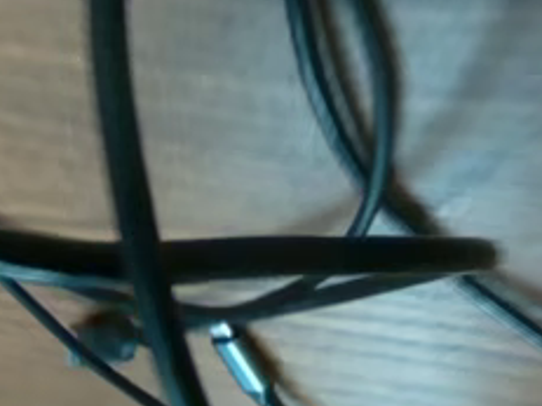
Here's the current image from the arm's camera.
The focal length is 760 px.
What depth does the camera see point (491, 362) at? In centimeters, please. Looks like 21.0 centimeters.
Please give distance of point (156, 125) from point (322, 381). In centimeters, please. It's about 10.2 centimeters.
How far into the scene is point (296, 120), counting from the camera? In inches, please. Depth: 6.8 inches.
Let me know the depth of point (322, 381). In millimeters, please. Looks like 239 millimeters.
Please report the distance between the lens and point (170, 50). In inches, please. 6.6 inches or so.
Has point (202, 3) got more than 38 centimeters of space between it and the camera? no
